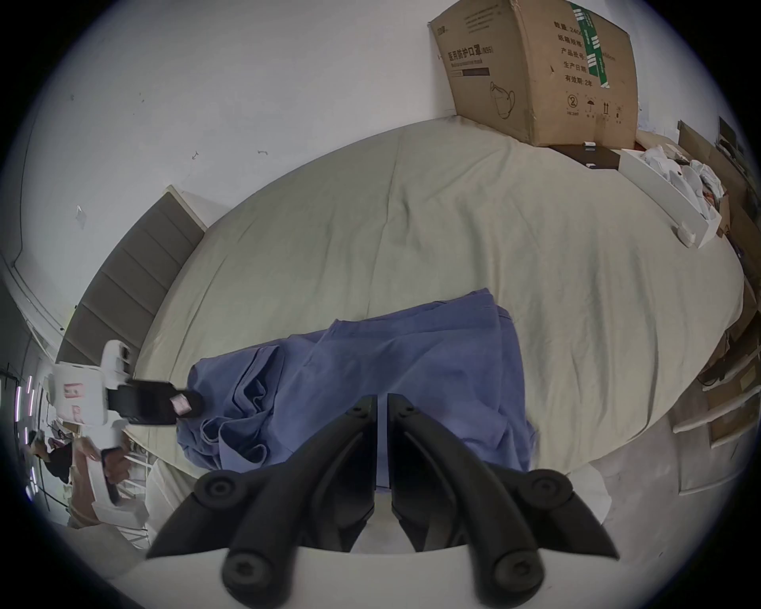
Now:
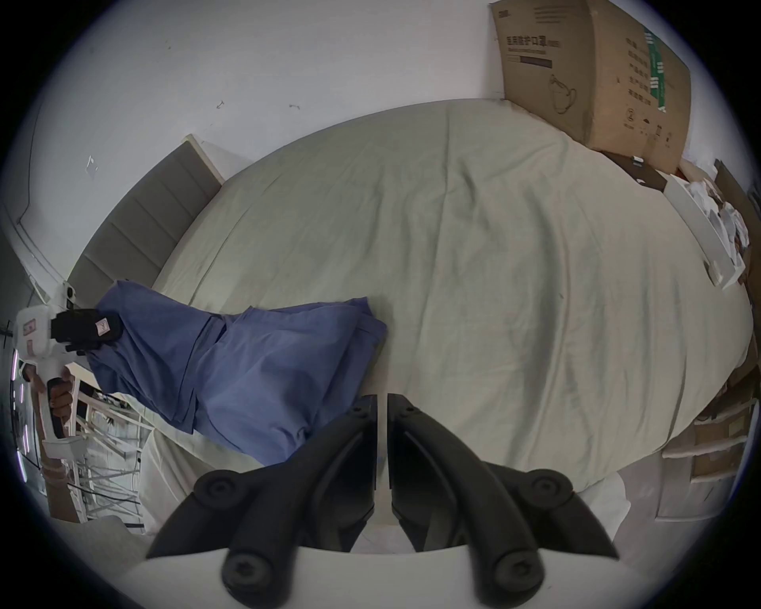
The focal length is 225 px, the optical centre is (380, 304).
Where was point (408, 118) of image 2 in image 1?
[364, 151]
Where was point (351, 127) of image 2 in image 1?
[314, 167]
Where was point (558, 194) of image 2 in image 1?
[494, 201]
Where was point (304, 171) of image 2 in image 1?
[273, 217]
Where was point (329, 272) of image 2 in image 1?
[288, 309]
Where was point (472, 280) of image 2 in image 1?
[401, 300]
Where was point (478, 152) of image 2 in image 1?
[421, 176]
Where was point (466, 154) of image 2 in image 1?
[409, 180]
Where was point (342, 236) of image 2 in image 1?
[299, 276]
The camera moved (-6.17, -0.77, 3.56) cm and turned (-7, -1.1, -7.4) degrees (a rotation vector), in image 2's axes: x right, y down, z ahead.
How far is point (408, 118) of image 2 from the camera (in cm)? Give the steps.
Match in image 1: (364, 151)
Lens distortion: too large to triangulate
Depth by eye: about 56.8 cm
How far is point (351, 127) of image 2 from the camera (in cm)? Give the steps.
Match in image 1: (314, 167)
Lens distortion: too large to triangulate
Depth by eye: about 66.2 cm
